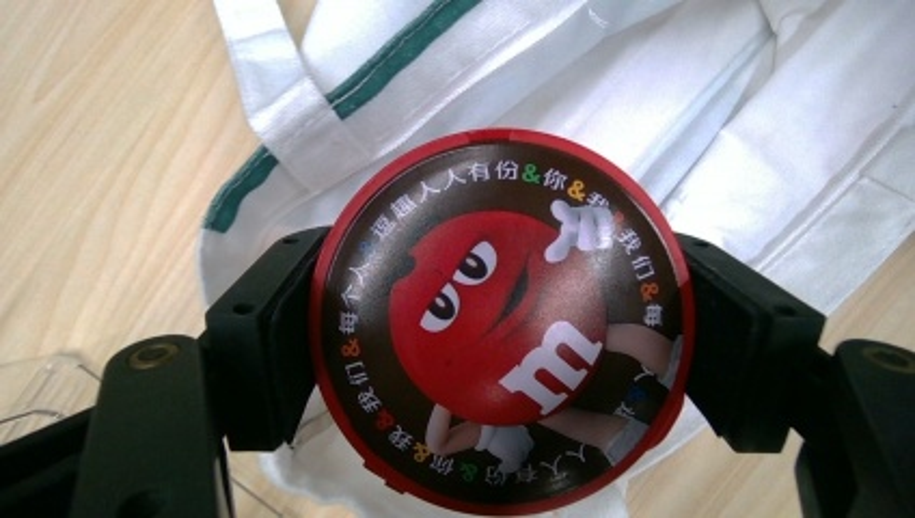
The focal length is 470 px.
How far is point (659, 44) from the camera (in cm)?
21.7
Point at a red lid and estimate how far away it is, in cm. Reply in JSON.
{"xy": [503, 296], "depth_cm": 8.1}
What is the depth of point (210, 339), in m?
0.071
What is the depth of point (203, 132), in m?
0.229
